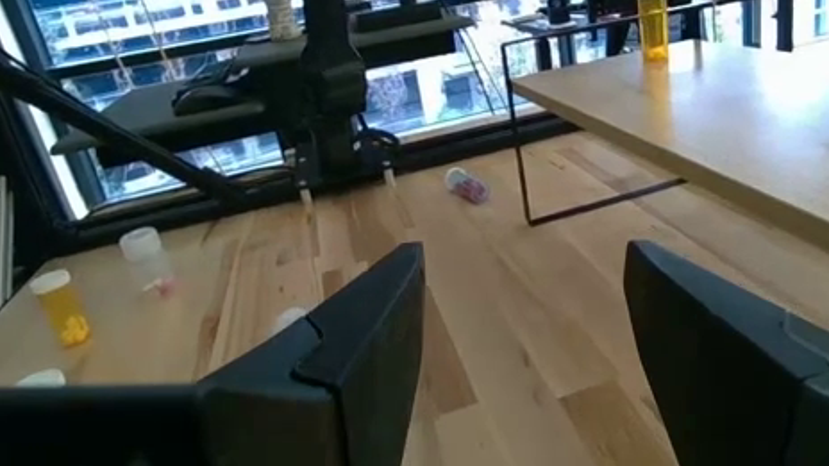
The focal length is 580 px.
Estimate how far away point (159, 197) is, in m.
0.751
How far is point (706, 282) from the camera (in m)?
0.084
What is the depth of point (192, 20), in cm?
313.2
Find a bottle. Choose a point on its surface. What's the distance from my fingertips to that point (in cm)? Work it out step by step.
Where the fingertips would meet: at (535, 263), depth ≈ 10.9 cm
Bottle: at (140, 245), depth ≈ 53.4 cm
Ahead = object depth - fingertip depth = 53.4 - 10.9 = 42.5 cm
Right of the fingertips ≈ -32.6 cm
Down from the fingertips ≈ 5.6 cm
Straight-line distance = √(ahead² + right² + down²) = √(42.5² + (-32.6)² + 5.6²) = 53.9 cm
